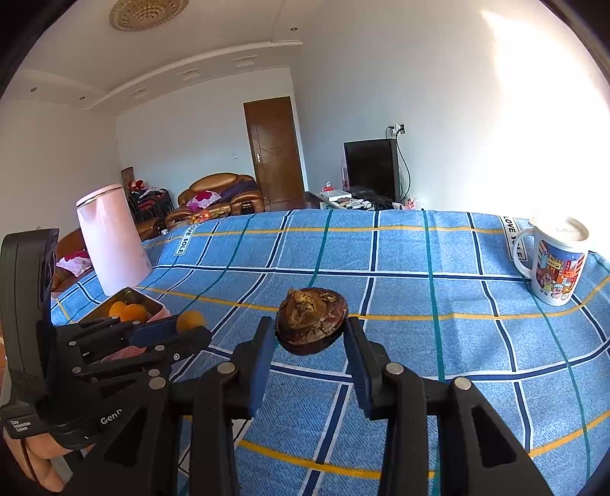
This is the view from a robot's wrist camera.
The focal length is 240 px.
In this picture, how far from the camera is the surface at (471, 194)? ~38.4 inches
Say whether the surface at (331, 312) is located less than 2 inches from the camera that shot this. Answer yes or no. no
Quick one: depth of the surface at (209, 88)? ~122.4 inches
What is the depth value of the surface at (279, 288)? ~12.3 inches
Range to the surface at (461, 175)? ~39.3 inches
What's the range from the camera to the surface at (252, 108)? ~139.5 inches
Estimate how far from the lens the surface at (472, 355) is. ~6.1 inches
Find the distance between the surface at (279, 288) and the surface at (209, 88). ~180.5 inches
